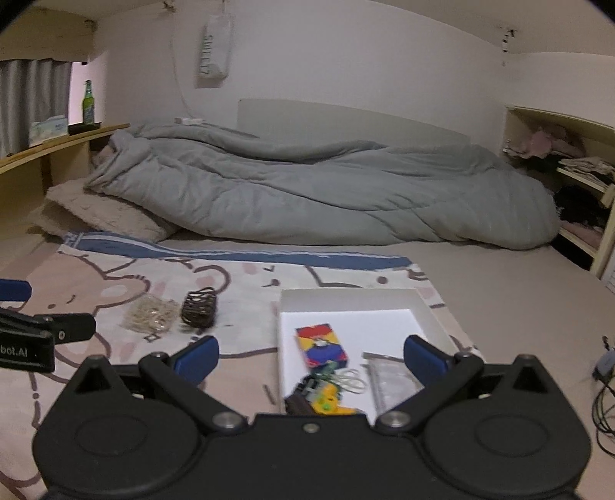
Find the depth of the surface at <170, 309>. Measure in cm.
48.2
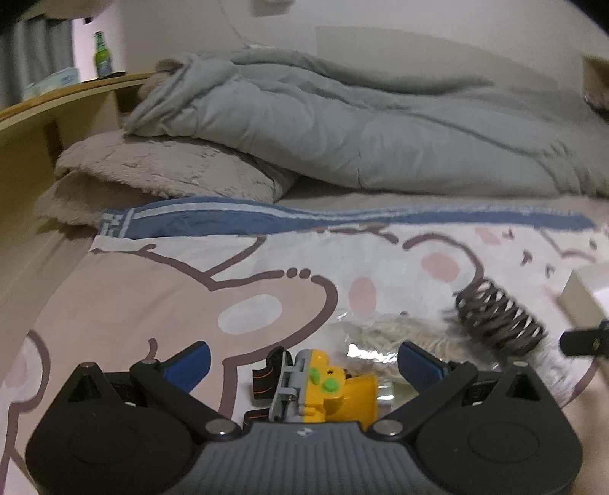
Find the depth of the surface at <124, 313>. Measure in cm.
26.4
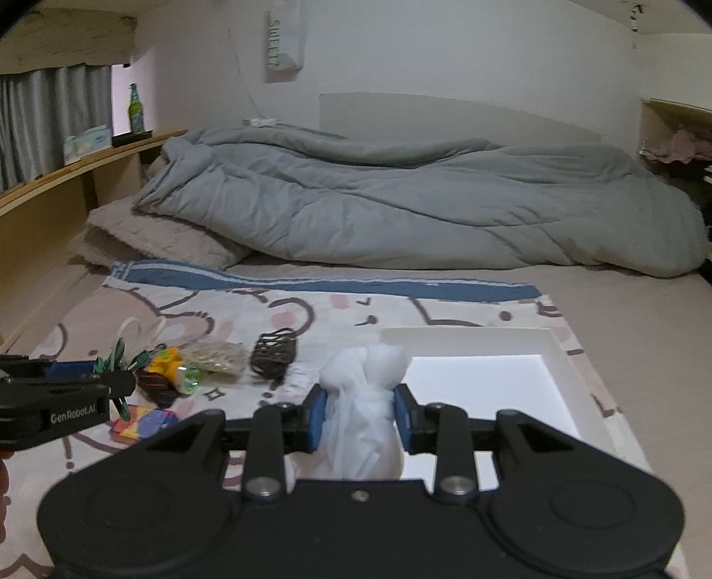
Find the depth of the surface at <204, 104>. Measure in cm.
102.9
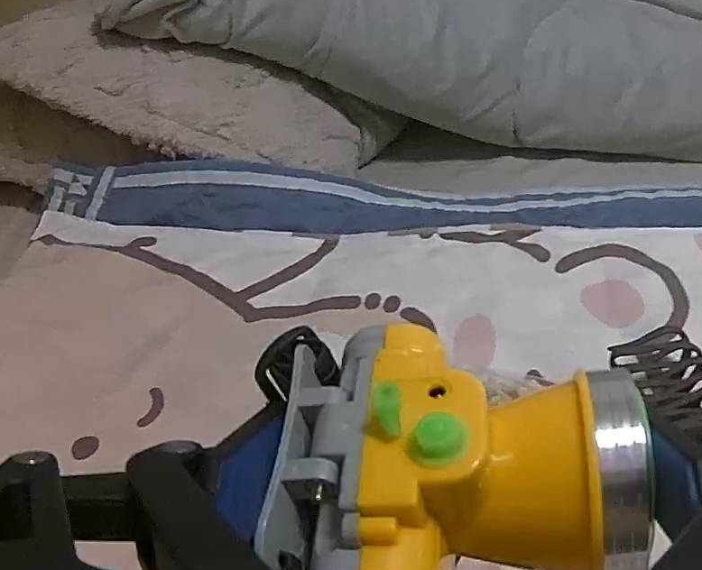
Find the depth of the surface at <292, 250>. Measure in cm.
53.4
